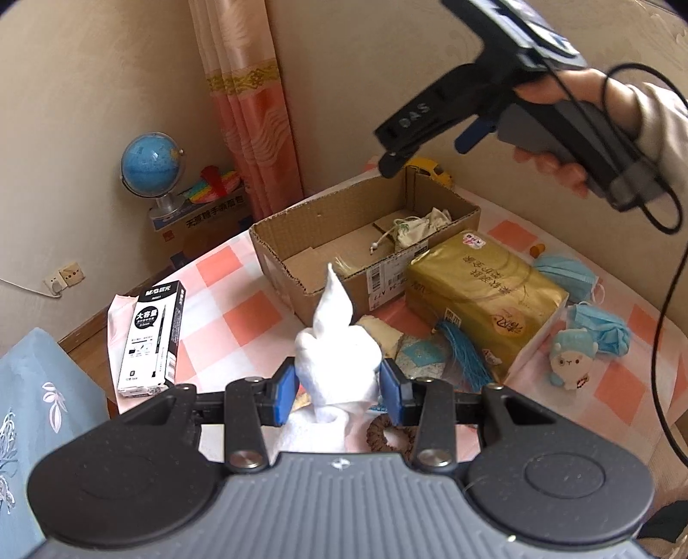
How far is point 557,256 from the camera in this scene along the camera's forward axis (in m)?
0.32

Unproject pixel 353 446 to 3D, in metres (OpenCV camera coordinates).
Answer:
(0.011, 0.128, 0.238)

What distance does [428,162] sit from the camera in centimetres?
48.3

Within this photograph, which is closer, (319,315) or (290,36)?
(319,315)

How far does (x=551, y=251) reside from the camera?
362 mm

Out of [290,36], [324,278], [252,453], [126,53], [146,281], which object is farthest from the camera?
[146,281]

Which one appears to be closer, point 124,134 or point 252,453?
point 252,453

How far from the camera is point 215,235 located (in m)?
1.02

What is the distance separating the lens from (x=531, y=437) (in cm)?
6.0

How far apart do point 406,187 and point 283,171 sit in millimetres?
558

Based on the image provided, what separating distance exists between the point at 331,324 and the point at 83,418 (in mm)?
779

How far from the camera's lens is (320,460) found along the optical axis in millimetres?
61

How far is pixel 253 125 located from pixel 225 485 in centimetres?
85.6

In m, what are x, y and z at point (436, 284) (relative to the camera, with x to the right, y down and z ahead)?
(0.084, -0.004, 0.271)

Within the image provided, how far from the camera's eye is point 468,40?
0.32 m

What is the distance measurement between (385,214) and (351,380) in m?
0.34

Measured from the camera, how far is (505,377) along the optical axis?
0.777 feet
